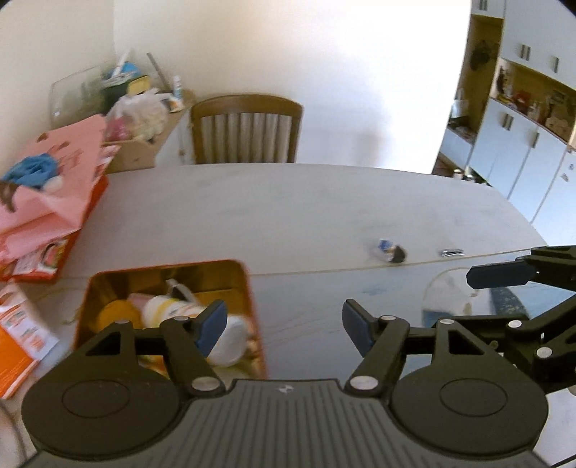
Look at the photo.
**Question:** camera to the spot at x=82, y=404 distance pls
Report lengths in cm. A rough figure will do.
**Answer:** 4 cm

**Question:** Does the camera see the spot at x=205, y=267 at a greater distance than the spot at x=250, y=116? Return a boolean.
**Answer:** False

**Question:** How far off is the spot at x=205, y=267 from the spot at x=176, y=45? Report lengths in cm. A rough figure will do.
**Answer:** 102 cm

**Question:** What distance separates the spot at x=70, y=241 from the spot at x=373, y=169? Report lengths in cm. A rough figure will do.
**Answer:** 64 cm

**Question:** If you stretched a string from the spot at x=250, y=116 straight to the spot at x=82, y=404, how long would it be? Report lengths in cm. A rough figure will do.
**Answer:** 114 cm

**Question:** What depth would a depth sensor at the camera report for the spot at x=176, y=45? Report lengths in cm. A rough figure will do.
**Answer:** 80 cm

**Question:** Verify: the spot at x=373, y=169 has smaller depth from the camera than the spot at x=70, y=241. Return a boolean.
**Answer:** False

